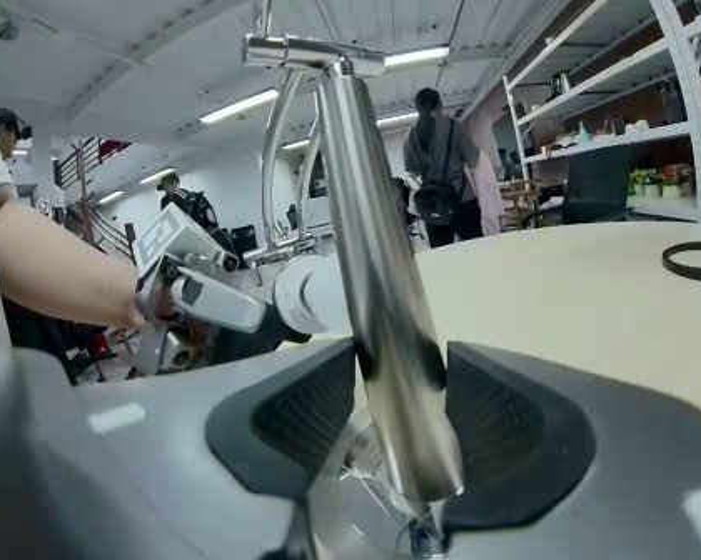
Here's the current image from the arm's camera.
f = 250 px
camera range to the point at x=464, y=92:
3.36 m.
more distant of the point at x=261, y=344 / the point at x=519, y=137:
The point at x=519, y=137.
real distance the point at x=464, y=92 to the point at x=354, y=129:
5.04 m.
